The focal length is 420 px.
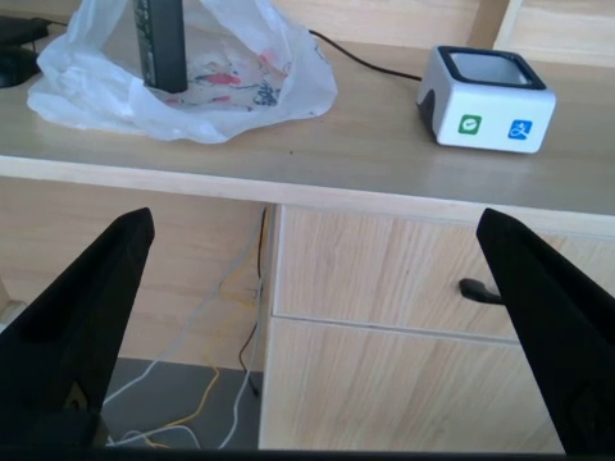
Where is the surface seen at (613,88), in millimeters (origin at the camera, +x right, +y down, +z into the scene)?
(446, -207, 637)

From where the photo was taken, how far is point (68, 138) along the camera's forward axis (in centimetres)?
34.6

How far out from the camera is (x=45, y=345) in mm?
73

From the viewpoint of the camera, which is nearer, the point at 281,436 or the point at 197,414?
the point at 281,436

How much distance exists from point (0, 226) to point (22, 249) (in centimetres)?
7.5

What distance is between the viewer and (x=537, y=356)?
101 mm

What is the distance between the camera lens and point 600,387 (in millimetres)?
80

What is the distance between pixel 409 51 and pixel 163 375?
3.384 ft

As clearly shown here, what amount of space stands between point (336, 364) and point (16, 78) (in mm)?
462

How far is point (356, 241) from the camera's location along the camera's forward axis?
352 millimetres

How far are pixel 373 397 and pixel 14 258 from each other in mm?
983

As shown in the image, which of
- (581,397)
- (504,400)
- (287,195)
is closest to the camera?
(581,397)

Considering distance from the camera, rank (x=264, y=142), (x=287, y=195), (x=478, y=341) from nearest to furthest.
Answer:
1. (x=287, y=195)
2. (x=264, y=142)
3. (x=478, y=341)

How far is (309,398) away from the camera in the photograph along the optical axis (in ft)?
1.600

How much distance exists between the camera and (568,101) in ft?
1.852

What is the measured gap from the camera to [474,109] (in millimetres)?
381

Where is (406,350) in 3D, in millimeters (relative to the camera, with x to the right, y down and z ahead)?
(101, 125, 433)

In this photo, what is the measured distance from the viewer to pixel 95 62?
0.298 metres

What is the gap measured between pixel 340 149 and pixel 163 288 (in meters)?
0.810

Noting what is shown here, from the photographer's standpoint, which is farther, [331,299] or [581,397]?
[331,299]

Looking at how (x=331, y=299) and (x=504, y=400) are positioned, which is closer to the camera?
(x=331, y=299)

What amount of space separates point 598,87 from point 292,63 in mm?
488

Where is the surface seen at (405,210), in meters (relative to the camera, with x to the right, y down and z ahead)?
(0.074, -0.014, 0.328)
